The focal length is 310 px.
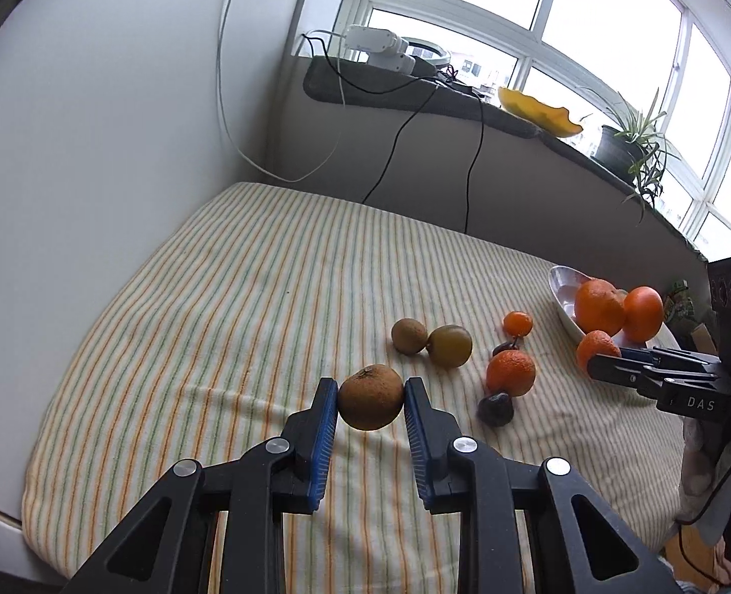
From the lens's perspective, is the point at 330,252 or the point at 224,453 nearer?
the point at 224,453

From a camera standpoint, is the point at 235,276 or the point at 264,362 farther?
the point at 235,276

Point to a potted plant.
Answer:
(629,144)

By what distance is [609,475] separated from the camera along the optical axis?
6.35 inches

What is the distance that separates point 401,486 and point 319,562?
0.06m

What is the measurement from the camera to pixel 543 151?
1.559ft

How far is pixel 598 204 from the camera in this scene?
20.73 inches

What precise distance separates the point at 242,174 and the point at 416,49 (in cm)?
77.4

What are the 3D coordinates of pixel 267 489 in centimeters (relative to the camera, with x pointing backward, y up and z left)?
(-6.1, -4.5, 2.3)

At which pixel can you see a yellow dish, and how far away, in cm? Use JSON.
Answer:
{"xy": [539, 111], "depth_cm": 44.5}

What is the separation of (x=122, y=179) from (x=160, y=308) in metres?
0.11

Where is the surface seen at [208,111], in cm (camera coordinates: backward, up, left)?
(-26.2, 20.2, 17.0)

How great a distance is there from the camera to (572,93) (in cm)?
94.3

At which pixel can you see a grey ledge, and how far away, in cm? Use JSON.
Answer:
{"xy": [428, 99], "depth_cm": 42.4}

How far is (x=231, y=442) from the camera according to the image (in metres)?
0.14

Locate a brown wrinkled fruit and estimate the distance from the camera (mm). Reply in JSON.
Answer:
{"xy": [371, 397], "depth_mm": 110}

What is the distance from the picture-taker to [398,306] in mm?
267

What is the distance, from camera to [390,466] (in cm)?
15.4

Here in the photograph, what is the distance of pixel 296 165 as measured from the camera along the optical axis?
0.53 m

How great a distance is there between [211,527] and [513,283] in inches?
14.82

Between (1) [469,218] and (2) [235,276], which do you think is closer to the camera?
(2) [235,276]

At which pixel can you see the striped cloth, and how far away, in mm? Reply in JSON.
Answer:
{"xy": [256, 295], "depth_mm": 235}

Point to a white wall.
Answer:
(100, 149)
